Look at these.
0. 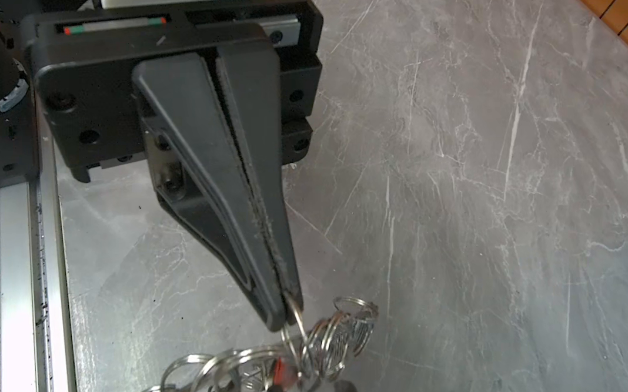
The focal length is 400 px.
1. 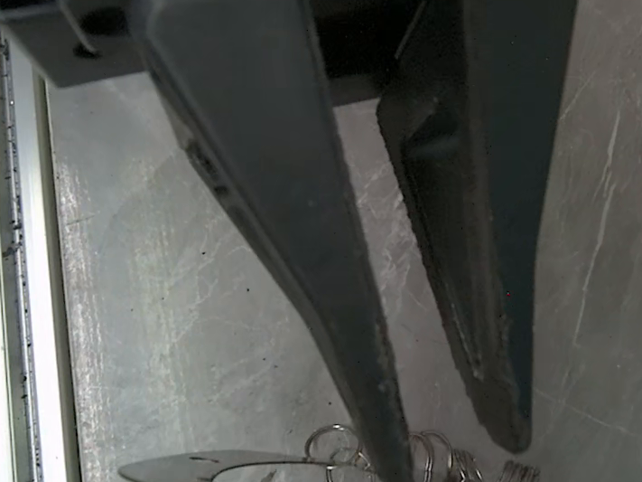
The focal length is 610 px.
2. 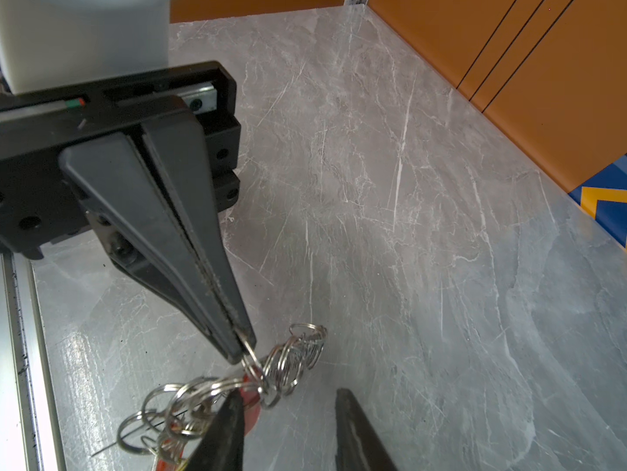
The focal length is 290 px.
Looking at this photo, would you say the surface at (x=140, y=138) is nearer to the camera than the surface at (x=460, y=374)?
yes
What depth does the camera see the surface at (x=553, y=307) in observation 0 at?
339 mm.
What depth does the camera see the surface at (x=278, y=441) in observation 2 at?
Depth: 248 mm.
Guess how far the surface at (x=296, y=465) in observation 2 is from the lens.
Approximately 244 mm.
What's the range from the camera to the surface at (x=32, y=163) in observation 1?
I'd estimate 296 mm.
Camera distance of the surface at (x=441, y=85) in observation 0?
Roughly 452 mm from the viewpoint.
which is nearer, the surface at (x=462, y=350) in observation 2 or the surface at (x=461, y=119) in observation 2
The surface at (x=462, y=350) in observation 2 is the nearer one.
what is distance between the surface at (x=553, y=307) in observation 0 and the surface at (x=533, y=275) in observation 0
The distance is about 27 mm.
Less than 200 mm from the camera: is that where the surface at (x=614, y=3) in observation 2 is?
no
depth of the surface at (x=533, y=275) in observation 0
Around 351 mm.
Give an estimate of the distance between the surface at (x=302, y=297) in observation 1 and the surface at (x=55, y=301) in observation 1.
About 216 mm apart.
